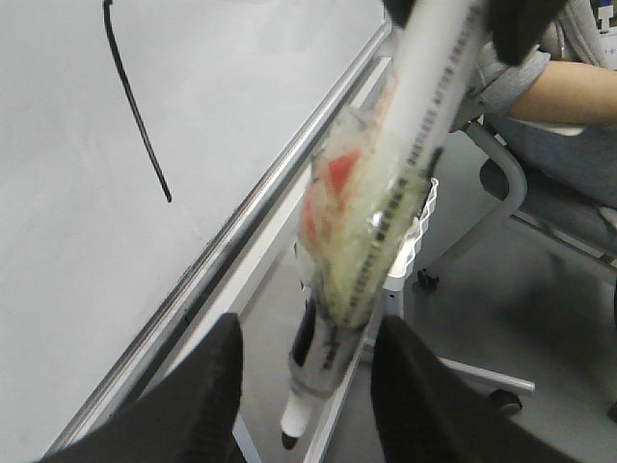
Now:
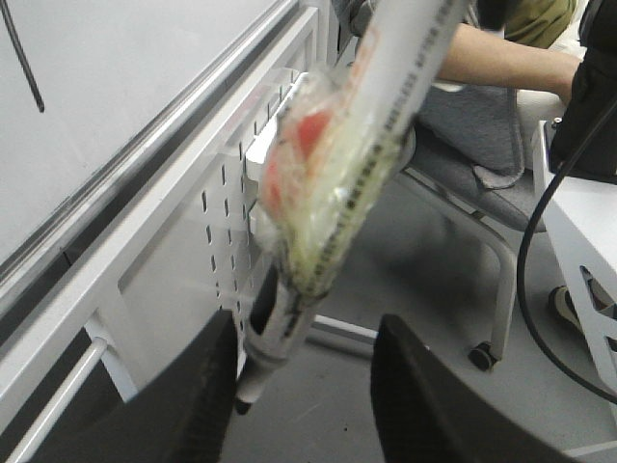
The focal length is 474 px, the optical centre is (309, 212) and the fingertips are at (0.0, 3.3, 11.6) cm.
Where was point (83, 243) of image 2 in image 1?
[201, 302]
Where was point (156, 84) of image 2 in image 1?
[253, 159]
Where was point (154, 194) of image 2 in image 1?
[254, 252]
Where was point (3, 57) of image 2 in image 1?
[139, 161]
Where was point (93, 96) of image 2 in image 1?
[205, 181]
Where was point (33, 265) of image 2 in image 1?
[166, 326]
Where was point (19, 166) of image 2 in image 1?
[155, 247]
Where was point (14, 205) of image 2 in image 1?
[152, 279]
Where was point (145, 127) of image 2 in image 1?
[246, 198]
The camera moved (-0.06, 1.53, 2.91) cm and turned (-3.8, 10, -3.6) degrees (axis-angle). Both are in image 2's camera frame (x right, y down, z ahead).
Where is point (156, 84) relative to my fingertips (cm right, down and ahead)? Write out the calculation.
Same point in image 1: (253, 159)
Lens distortion: small
With the camera's turn undone = (253, 159) rotated by (3.8, -10, 3.6) degrees = (170, 118)
Parallax in y = 118 - 84 = 34 px
Pixels from centre = 118 - 212 = -94 px
Depth = (focal length * move down - pixels from centre * move ahead) / parallax = (474 * 1.53 - (-94) * 2.91) / 34 = (725.22 - (-273.54)) / 34 = 998.76 / 34 = 29.4 cm
Right of the camera = (x - centre x) * depth / focal length = (156 - 309) * 29.4 / 474 = -9.5 cm
Down from the camera = (y - centre y) * depth / focal length = (84 - 212) * 29.4 / 474 = -7.9 cm
From the fingertips = (right, down, depth) - fingertips = (-9.5, -7.9, 29.4) - (0.0, 3.3, 11.6) = (-9.5, -11.2, 17.8) cm
Would closing now pinch that exact spot? no
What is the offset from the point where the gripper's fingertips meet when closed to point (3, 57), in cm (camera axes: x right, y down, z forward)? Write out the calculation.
Same point in image 1: (139, 161)
Lens distortion: small
With the camera's turn undone = (139, 161) rotated by (3.8, -10, 3.6) degrees = (41, 109)
Parallax in y = 109 - 57 = 52 px
Pixels from centre = 109 - 212 = -103 px
Depth = (focal length * move down - pixels from centre * move ahead) / parallax = (474 * 1.53 - (-103) * 2.91) / 52 = (725.22 - (-299.73)) / 52 = 1024.95 / 52 = 19.7 cm
Right of the camera ≈ -12.6 cm
Down from the camera ≈ -6.3 cm
From the fingertips = (right, down, depth) - fingertips = (-12.6, -6.3, 19.7) - (0.0, 3.3, 11.6) = (-12.6, -9.6, 8.1) cm
Would closing now pinch that exact spot? no
